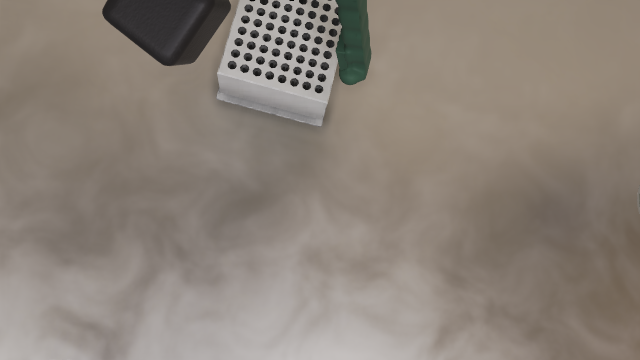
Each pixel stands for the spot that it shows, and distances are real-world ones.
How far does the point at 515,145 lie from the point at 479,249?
3.68 inches

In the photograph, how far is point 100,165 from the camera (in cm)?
35.8

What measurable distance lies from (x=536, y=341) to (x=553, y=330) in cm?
1.7

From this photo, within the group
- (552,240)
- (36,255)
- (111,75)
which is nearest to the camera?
(36,255)

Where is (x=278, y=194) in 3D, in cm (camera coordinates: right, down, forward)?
(-3.2, 1.1, 37.2)

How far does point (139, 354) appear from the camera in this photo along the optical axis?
13.37 inches

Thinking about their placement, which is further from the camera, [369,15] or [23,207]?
[369,15]

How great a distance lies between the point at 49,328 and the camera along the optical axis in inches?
13.18

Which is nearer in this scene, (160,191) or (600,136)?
(160,191)

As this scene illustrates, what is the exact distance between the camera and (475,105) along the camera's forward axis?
1.338ft

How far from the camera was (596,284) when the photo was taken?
0.394 metres

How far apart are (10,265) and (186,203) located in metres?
0.125

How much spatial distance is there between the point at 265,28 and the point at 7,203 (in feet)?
0.725

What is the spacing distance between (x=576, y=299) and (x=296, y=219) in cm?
23.3

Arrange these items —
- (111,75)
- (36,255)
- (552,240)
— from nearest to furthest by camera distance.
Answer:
1. (36,255)
2. (111,75)
3. (552,240)

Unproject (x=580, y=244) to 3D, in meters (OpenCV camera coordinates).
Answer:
(0.213, 0.053, 0.399)

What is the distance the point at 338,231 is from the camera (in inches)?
14.71

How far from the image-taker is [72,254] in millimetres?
345

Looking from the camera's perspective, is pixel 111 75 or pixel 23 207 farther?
pixel 111 75

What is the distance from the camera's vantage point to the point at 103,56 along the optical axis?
37.3cm

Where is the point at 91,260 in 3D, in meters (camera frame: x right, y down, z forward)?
(-0.162, 0.057, 0.346)

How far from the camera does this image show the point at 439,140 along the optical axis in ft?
1.305

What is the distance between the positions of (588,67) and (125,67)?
0.389 m
